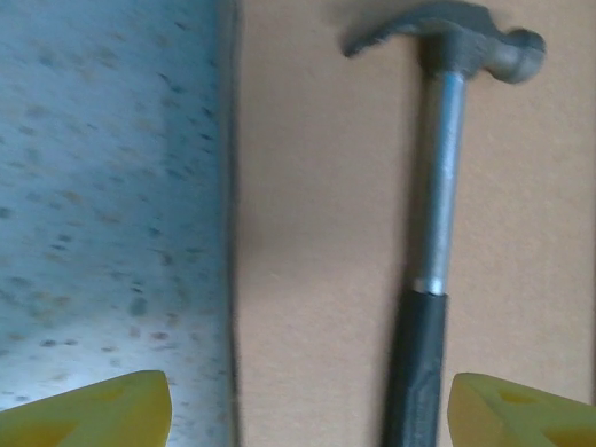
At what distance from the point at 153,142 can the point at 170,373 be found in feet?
0.20

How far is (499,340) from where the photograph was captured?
0.549 ft

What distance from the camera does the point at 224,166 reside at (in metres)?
0.12

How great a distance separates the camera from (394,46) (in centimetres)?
14.6

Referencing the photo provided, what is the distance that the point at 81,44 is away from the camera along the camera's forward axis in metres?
0.11

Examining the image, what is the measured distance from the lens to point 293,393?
136 mm

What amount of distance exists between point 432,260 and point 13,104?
0.411ft

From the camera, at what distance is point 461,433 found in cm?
8.6

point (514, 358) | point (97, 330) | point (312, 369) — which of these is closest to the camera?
point (97, 330)

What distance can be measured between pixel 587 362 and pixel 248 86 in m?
0.18

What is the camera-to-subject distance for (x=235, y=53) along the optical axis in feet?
0.41

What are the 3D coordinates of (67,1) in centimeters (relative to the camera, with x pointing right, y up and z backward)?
(-5.6, 5.4, -10.9)

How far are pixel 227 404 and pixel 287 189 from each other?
65mm

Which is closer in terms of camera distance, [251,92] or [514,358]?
[251,92]

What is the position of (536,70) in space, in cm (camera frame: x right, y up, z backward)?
(8.5, 5.4, -15.7)

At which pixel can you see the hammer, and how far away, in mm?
(437, 243), 146 mm

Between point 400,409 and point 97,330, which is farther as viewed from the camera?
point 400,409

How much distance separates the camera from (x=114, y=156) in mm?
114
